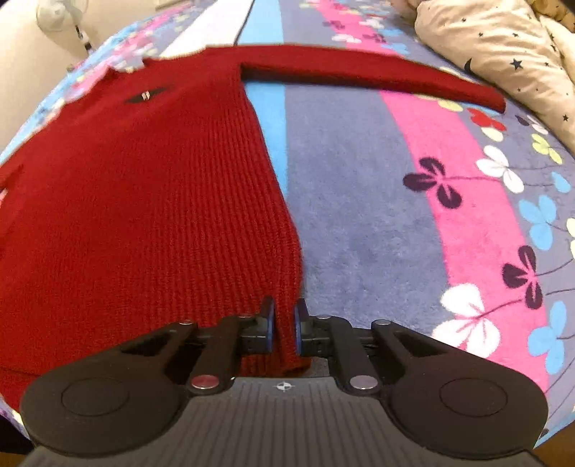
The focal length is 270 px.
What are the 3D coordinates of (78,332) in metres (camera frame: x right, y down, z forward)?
(-0.152, 0.068, 0.147)

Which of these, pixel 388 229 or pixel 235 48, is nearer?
pixel 388 229

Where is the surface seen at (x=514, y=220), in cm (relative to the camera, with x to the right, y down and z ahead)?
(23.3, -2.1, 19.7)

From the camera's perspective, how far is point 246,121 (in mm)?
269

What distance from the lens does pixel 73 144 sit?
0.299 m

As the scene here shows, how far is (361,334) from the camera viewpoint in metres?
0.089

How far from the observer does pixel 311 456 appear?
3.6 centimetres

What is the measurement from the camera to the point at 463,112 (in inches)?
11.46

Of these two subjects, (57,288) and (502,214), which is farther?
(502,214)

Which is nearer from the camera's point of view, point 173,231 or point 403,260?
point 403,260

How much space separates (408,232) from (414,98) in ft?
0.760

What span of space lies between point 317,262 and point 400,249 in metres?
0.065

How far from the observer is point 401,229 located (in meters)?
0.202

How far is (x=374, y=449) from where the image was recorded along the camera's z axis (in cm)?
3.6

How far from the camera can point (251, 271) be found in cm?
16.6

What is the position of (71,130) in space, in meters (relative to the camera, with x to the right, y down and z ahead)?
(-0.367, -0.188, 0.325)

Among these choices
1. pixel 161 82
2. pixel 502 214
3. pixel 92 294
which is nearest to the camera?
pixel 92 294

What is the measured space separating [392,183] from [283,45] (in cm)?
34.5

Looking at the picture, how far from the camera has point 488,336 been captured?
0.153 m

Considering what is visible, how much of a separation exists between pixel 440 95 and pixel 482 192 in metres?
0.193

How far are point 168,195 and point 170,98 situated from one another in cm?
18.0

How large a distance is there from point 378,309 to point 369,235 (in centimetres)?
5.9

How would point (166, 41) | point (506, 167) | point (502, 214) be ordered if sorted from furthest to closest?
point (166, 41), point (506, 167), point (502, 214)
